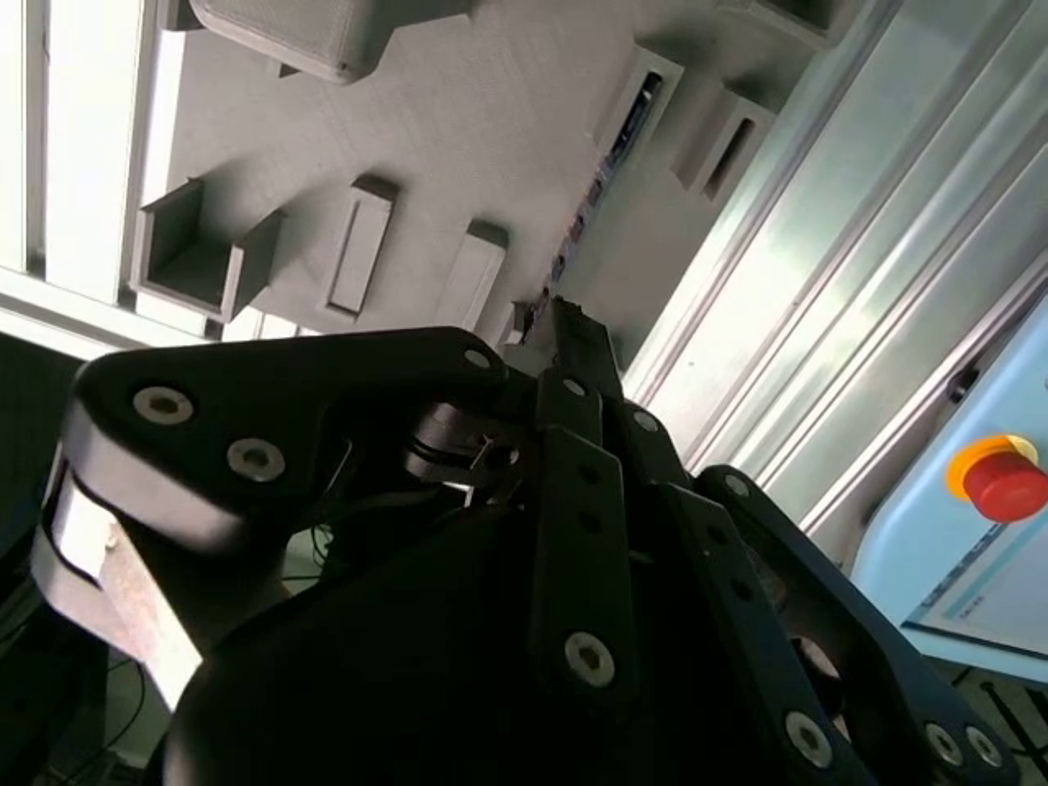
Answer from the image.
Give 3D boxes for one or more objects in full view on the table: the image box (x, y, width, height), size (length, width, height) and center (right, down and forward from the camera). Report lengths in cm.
gray slotted block: [590, 43, 94, 111], [3.5, 1.7, 2.8], [3.7, -10.1, 22.4] cm
gray slotted block: [129, 180, 154, 143], [4.3, 3.7, 3.4], [-12.1, -5.5, 24.9] cm

